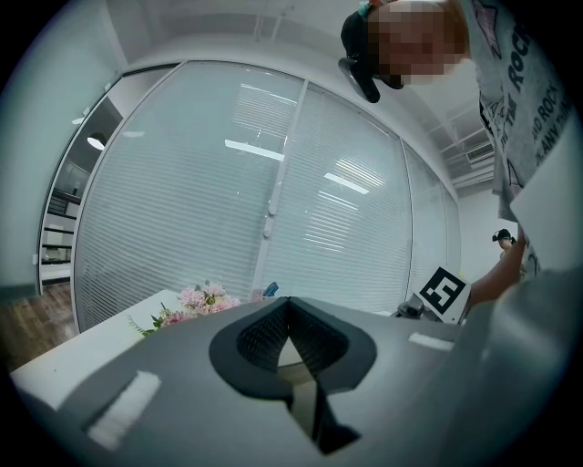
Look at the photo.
- How far is the spot at x=174, y=280 from me, looking through this camera?
- 461 mm
- Tell me the distance between the spot at x=281, y=308 and the spot at x=209, y=212.
- 567 mm
- Please report the distance between the lens and the spot at x=179, y=149.
- 512 mm
- what depth is the spot at x=209, y=212 at
- 534 mm
